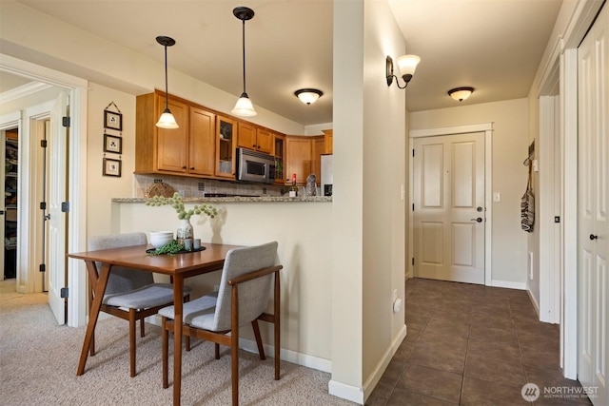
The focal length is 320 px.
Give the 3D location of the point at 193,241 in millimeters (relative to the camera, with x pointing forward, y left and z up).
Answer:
(2217, 763, -268)

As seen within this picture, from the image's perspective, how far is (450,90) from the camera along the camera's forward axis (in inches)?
149

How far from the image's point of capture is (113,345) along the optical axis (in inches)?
94.3

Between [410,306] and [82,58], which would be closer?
[82,58]

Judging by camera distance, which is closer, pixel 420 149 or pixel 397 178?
pixel 397 178

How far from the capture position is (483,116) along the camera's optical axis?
14.1 feet

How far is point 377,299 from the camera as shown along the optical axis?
197 centimetres

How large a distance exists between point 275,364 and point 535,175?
3217mm

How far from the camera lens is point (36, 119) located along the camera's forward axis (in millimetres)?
3582

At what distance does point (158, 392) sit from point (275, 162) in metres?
3.57

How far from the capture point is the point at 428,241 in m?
4.66

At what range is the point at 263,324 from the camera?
2291mm

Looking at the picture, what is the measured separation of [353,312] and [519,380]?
1.18m

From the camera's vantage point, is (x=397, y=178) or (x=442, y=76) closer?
(x=397, y=178)

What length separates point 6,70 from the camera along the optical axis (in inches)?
93.6

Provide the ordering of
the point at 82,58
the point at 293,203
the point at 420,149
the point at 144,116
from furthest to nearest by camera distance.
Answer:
the point at 420,149, the point at 144,116, the point at 82,58, the point at 293,203

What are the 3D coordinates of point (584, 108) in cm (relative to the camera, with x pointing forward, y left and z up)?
(185, -161, 54)

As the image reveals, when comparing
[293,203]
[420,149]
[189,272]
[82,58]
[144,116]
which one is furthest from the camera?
[420,149]

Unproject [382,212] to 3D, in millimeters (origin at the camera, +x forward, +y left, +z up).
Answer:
(2078, -500, -61)

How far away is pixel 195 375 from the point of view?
1.99 m

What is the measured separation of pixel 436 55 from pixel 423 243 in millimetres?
2680

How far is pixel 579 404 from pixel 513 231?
2.79 meters

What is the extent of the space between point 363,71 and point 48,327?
321 cm
